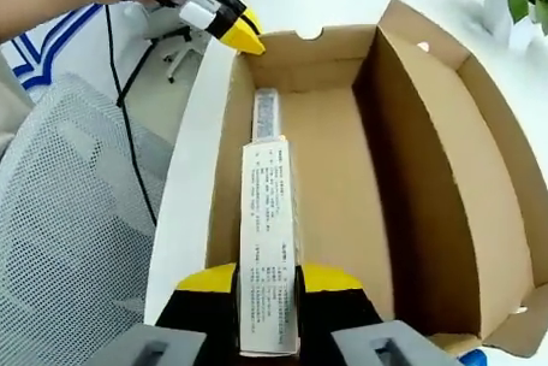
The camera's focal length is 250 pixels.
Edge to edge, how wide is the long white tube carton at (270,231)? Give it in inches. Answer: 1.1 inches.
Say which is more distant from the camera: the long white tube carton at (270,231) or the open shoe box at (387,171). Answer: The open shoe box.
